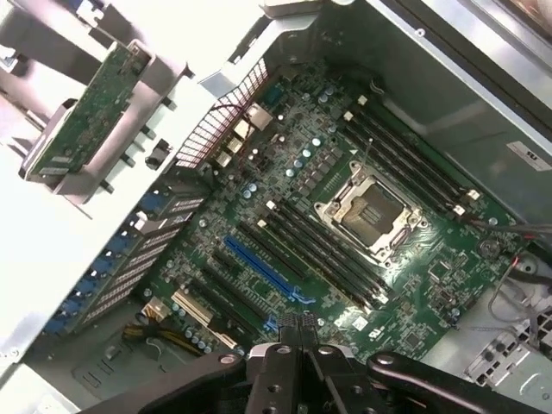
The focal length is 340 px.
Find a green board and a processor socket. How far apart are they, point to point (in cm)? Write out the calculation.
Green board: pixel (437, 263), depth ~ 35.2 cm
Processor socket: pixel (368, 213), depth ~ 35.1 cm
Gap across the image ~ 8.9 cm
Depth gap = 35.2 - 35.1 = 0.1 cm
Distance = sqrt(gap across the image**2 + depth gap**2) = sqrt(8.9**2 + 0.1**2) = 8.9 cm
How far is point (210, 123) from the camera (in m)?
0.276
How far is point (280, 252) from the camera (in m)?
0.362
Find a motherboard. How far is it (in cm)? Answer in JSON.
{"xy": [332, 216], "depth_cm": 35.0}
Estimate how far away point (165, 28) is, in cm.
36.9
